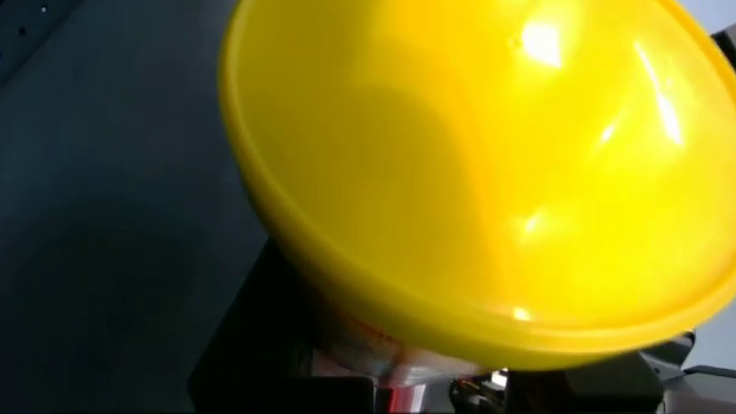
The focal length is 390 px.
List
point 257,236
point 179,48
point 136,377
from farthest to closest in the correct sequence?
1. point 179,48
2. point 257,236
3. point 136,377

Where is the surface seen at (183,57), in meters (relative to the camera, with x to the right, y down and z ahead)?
(-0.141, -0.114, 0.300)

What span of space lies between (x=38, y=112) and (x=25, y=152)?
0.03 meters

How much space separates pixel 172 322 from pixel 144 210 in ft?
0.24

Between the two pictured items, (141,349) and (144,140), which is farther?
(144,140)

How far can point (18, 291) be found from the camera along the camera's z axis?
8.39 inches

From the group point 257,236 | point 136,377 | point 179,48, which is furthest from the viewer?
point 179,48

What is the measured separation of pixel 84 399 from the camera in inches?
7.80

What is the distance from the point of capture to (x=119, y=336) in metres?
0.21

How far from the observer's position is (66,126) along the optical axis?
10.14 inches

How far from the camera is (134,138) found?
263 mm

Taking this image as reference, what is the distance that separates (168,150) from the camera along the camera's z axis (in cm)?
26.3

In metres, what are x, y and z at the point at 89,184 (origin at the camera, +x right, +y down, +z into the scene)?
(-0.173, -0.014, 0.244)

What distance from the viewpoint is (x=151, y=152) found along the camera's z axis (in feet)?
0.85

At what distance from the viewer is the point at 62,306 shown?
0.21 m

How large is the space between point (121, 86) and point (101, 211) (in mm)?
99

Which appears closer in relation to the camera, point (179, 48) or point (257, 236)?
point (257, 236)

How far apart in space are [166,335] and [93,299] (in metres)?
0.05

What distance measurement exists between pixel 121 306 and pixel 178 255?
0.04 m

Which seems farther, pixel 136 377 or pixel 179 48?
pixel 179 48

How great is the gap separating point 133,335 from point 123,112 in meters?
0.15

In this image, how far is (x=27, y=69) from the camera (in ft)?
0.89

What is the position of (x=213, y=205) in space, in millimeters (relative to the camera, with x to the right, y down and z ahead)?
(-99, -1, 253)
